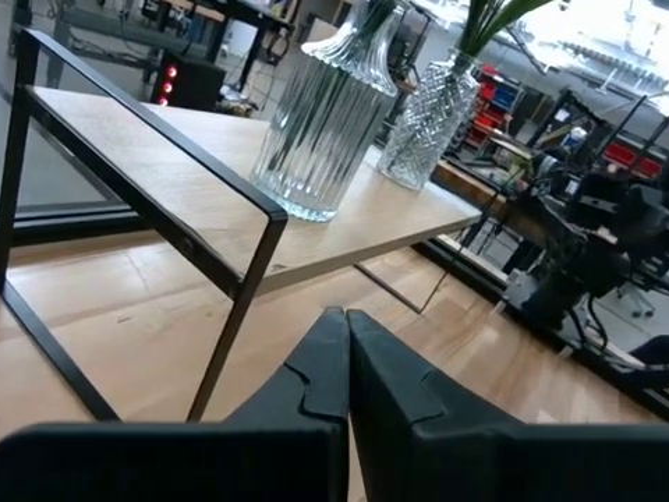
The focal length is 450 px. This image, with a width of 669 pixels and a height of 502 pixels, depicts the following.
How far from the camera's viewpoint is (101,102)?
29.0 centimetres

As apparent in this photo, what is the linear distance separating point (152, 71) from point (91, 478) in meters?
3.889

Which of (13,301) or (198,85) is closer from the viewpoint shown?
(13,301)

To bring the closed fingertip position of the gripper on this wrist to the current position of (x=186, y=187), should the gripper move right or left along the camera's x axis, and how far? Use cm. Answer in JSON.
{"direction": "left", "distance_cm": 8.3}

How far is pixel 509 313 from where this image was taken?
2.311ft

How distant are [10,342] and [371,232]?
0.253 metres

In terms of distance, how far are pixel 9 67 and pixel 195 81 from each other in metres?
1.206

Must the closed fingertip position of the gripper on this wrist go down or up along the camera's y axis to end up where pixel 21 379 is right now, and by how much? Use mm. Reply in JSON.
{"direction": "down", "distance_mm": 60}

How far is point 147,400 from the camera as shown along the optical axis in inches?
11.60

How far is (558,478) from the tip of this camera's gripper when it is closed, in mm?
75

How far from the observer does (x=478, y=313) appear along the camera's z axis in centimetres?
66.6

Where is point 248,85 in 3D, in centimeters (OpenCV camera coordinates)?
(-87.9, -168.4, 457.2)

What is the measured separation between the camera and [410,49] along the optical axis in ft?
15.873

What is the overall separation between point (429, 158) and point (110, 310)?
32.9cm

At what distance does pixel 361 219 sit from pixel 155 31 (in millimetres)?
3476

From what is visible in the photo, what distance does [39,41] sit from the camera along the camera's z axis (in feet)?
0.784

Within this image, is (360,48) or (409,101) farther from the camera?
(409,101)

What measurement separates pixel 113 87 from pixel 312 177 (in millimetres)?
115

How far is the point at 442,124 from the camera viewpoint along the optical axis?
44.7 centimetres

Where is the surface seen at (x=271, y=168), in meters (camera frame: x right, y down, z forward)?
(-0.038, -0.049, 0.269)

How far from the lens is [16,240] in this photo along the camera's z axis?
0.361m

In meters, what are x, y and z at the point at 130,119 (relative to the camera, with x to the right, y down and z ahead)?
(-0.134, -0.087, 0.289)

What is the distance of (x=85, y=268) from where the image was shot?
0.380 meters

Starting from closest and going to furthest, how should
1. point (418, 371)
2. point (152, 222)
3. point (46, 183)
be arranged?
point (418, 371)
point (152, 222)
point (46, 183)

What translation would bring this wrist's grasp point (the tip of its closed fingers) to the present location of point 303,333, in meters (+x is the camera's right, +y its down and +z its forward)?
(-0.035, 0.060, 0.327)

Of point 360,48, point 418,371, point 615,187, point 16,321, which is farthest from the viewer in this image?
point 615,187

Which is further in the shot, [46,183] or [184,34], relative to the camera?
[184,34]
